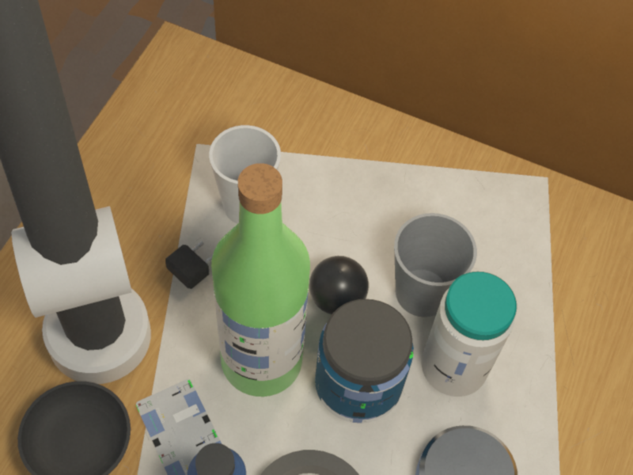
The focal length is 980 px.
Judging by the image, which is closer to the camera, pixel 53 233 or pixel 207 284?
pixel 53 233

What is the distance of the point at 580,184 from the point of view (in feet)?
3.38

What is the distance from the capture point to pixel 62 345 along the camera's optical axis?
0.88 m

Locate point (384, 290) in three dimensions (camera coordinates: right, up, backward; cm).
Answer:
(6.6, -5.1, -95.9)

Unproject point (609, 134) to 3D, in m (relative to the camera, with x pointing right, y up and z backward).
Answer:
(0.344, 0.121, -1.152)

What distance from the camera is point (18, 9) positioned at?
61.3 centimetres

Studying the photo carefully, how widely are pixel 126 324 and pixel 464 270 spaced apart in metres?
0.31

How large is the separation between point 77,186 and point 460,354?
1.119 ft

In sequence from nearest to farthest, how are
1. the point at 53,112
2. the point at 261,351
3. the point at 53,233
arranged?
the point at 53,112
the point at 53,233
the point at 261,351

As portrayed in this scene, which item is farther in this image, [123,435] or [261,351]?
[123,435]

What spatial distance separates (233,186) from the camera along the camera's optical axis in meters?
0.91

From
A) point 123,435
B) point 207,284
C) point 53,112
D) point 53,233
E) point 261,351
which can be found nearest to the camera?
point 53,112

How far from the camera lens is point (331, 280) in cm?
90.0

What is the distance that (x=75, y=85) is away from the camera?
190.4 cm

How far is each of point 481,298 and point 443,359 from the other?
7.7 centimetres

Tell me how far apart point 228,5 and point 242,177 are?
65.8cm

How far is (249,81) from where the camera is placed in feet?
3.54

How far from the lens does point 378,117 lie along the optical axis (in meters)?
1.06

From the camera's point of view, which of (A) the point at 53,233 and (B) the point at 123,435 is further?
(B) the point at 123,435

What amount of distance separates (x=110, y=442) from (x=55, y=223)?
0.24 metres

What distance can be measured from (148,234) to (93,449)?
0.731 feet

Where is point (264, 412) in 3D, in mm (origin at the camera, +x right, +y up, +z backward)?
(-47, -159, -891)

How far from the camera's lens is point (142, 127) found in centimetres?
104.3
